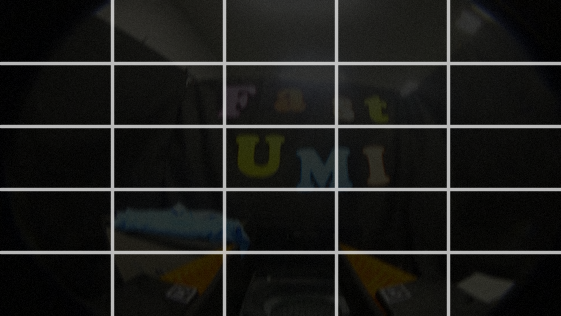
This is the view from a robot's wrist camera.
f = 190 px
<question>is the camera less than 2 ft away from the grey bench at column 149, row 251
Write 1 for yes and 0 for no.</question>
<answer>1</answer>
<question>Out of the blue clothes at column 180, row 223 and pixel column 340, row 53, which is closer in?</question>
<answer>The blue clothes at column 180, row 223.</answer>
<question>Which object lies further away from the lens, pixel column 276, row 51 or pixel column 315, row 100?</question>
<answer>Pixel column 276, row 51.</answer>
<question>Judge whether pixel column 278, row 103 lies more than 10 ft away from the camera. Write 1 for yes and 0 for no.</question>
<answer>0</answer>
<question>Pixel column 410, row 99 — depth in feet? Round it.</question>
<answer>4 ft.</answer>
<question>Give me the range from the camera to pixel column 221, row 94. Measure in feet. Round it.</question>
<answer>5 ft.</answer>
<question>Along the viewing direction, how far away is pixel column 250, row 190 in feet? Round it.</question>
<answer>4 ft.</answer>
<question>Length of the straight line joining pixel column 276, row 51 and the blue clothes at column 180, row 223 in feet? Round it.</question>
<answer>9 ft.</answer>
